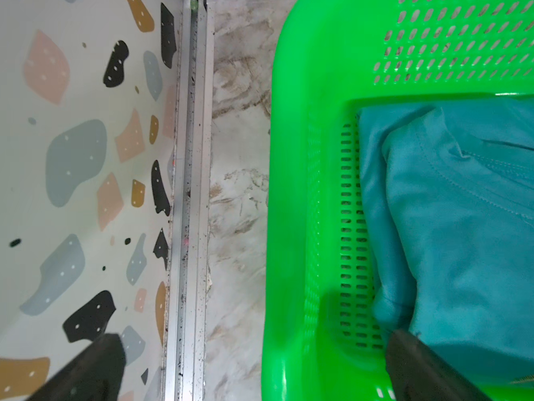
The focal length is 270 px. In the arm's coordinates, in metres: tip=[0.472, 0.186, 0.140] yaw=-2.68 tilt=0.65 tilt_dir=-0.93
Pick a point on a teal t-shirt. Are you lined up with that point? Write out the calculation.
Teal t-shirt: at (521, 276)
Spot straight below the gripper: (265, 323)
Gap right in the picture ≈ 0.151 m
Gap up in the picture ≈ 0.012 m
Picture right, in the arm's axes = (cos(yaw), sin(yaw)) = (cos(-2.68), sin(-2.68)) = (-0.895, -0.445)
Picture up, in the arm's axes = (-sin(yaw), cos(yaw)) = (0.445, -0.895)
Move = gap right * picture right + gap up * picture up = 0.151 * (-0.895, -0.445) + 0.012 * (0.445, -0.895) = (-0.130, -0.078) m
Target = tip + move = (0.472, 0.186) + (-0.130, -0.078) = (0.342, 0.108) m
Distance to move = sqrt((-0.130)^2 + (-0.078)^2) = 0.152 m
Lined up (within 0.02 m)? 0.152 >= 0.02, so no
